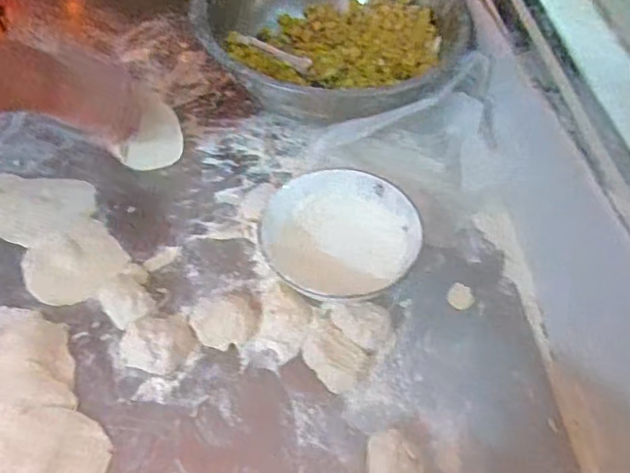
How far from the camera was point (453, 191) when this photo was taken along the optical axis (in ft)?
2.19

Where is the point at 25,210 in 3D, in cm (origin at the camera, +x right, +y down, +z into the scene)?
(-34.8, -3.1, 66.3)

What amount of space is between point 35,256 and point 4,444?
8.30 inches

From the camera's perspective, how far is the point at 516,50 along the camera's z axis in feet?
2.15

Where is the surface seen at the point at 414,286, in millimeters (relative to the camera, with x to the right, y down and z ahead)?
(114, 57, 608)

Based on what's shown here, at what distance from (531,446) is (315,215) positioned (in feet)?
1.10

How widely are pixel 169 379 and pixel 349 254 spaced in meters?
0.24

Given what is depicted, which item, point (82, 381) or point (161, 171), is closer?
point (82, 381)

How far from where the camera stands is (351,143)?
0.68 m

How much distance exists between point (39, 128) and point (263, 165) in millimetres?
334

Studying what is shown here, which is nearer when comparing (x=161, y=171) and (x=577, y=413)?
(x=577, y=413)

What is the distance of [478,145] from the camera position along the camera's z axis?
0.68 meters

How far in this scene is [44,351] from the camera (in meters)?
0.55

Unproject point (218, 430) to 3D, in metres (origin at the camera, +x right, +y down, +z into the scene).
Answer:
(-0.091, 0.184, 0.512)

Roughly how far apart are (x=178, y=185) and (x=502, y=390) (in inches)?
18.12

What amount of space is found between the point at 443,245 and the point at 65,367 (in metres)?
0.43

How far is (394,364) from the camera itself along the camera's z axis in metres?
0.55

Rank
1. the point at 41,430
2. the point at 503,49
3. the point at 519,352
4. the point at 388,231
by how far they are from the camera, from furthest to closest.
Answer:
the point at 503,49 → the point at 388,231 → the point at 519,352 → the point at 41,430

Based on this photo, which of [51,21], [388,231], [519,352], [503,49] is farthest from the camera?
[51,21]

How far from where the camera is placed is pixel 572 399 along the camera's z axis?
523mm

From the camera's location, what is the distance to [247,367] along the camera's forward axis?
1.796 feet

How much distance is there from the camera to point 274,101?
716 millimetres

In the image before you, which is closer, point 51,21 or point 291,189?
point 291,189
